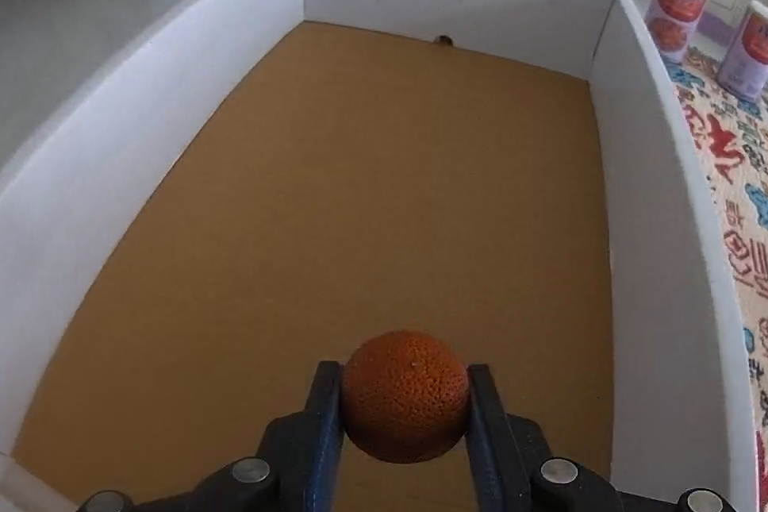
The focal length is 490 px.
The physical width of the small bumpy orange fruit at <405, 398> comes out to 2.8cm.
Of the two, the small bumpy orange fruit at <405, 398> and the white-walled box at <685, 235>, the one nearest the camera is the small bumpy orange fruit.
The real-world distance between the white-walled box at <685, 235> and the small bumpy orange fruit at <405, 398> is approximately 15.8cm.
